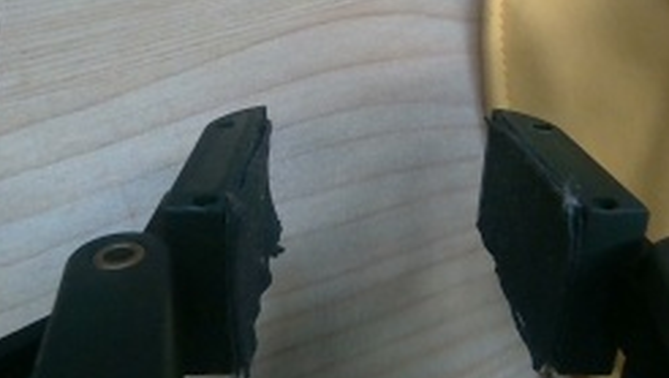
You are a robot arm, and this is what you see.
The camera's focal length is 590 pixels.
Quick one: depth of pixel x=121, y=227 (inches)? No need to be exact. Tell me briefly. Somewhere near 5 inches.
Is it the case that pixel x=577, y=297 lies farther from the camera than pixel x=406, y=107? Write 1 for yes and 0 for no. 0
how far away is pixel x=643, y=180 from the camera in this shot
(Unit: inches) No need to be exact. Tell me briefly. 5 inches, roughly.
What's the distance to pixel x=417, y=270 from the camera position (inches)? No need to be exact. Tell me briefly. Approximately 5 inches.
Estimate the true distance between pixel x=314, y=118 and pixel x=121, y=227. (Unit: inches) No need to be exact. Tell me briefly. Looks like 2 inches.
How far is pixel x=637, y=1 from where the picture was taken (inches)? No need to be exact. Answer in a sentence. I'd say 6 inches.
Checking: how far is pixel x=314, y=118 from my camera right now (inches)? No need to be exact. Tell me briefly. Depth: 6 inches.
